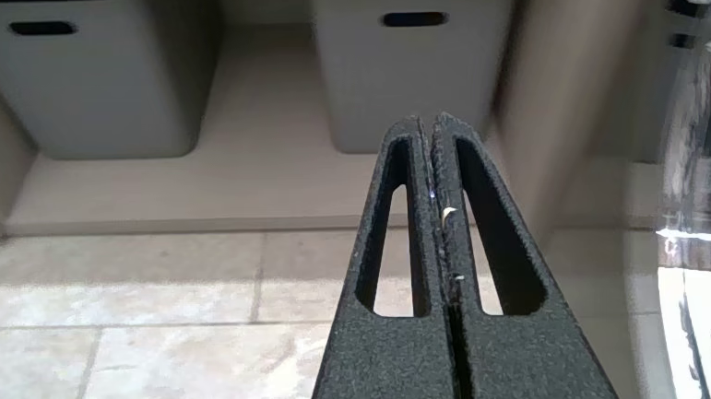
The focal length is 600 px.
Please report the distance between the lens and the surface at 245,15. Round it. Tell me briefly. Relative to the camera, the surface at 245,15 sits at a depth of 109 centimetres.
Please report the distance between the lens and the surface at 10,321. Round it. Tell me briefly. Relative to the camera, the surface at 10,321 sits at a depth of 81 centimetres.
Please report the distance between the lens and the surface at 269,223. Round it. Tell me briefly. Relative to the camera, the surface at 269,223 sits at a depth of 87 centimetres.
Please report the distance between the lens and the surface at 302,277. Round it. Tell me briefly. Relative to the camera, the surface at 302,277 sits at a depth of 84 centimetres.
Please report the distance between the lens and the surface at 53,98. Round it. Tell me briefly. Relative to the camera, the surface at 53,98 sits at a depth of 80 centimetres.
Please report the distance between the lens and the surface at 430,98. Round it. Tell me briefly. Relative to the camera, the surface at 430,98 sits at a depth of 81 centimetres.
